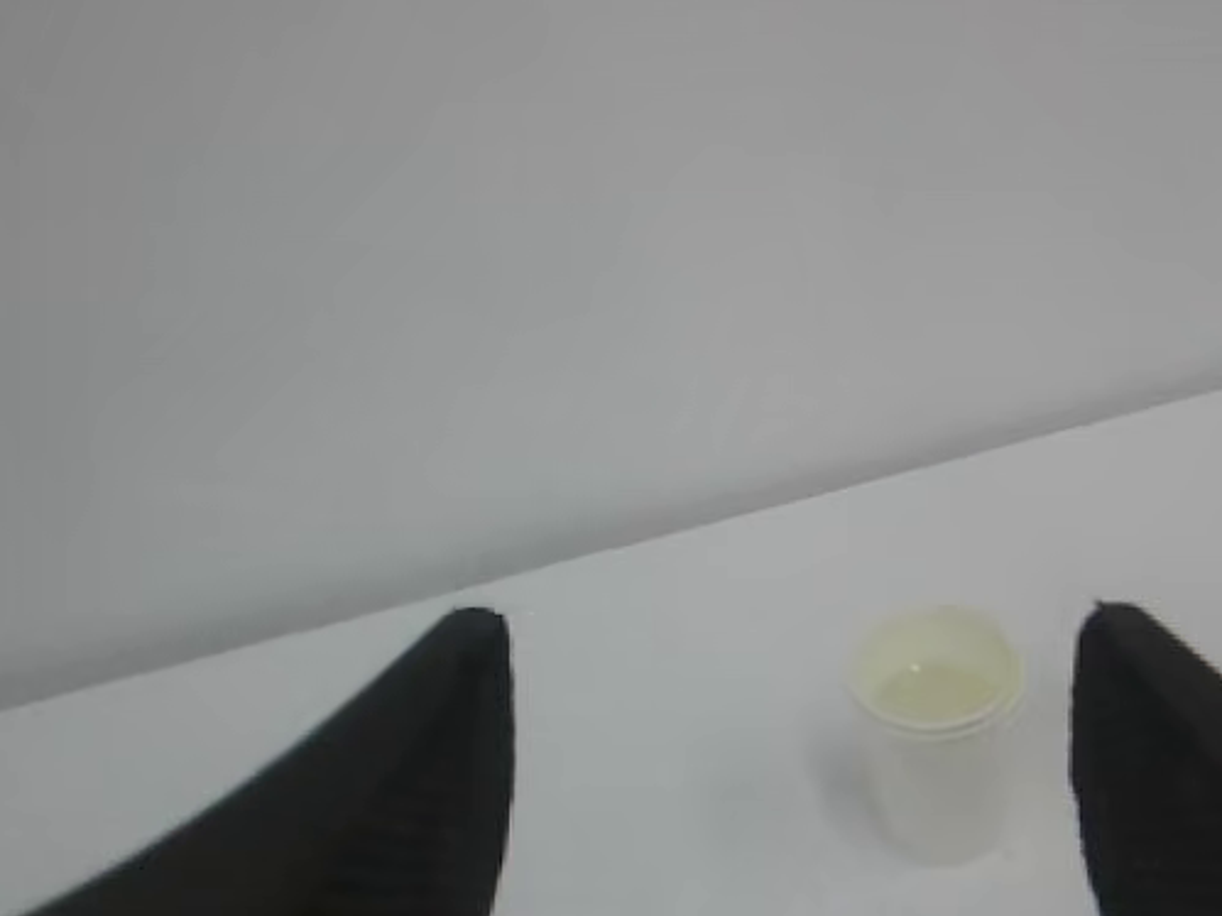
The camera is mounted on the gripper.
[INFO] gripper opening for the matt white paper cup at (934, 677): 6 cm
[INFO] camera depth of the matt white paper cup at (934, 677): 49 cm
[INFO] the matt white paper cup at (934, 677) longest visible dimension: 10 cm
